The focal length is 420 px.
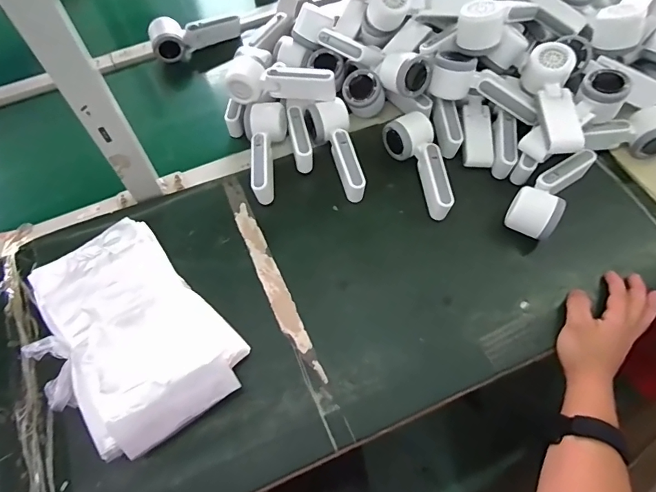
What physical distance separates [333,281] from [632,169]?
19.13 inches

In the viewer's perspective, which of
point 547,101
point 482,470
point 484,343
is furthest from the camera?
point 482,470

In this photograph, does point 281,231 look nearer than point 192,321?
No

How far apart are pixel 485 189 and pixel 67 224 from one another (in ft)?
1.990

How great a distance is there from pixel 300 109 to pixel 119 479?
1.767 feet

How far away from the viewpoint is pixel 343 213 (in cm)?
61.2

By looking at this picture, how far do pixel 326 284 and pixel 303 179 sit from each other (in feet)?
0.568

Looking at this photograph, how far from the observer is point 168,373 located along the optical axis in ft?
1.450

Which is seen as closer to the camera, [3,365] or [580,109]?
[3,365]

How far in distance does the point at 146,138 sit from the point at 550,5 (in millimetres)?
683

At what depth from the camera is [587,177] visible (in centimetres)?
62.5

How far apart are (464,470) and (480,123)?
892 millimetres

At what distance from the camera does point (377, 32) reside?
2.240 ft

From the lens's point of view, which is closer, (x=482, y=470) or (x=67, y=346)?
(x=67, y=346)

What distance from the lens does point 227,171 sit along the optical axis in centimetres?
63.5

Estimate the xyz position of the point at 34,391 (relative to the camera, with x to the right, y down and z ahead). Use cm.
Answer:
(-34.8, 17.1, 48.0)

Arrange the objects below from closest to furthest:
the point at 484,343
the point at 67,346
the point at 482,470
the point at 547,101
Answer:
the point at 67,346
the point at 484,343
the point at 547,101
the point at 482,470

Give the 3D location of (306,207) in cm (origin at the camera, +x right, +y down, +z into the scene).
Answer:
(-3.3, -5.6, 61.7)

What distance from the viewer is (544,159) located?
586 millimetres

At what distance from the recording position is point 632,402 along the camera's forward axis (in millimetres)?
1059

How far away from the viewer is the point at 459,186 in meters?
0.635

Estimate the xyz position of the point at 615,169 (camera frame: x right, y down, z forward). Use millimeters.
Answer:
(433, -117, 669)

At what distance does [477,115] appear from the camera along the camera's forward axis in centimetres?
65.9
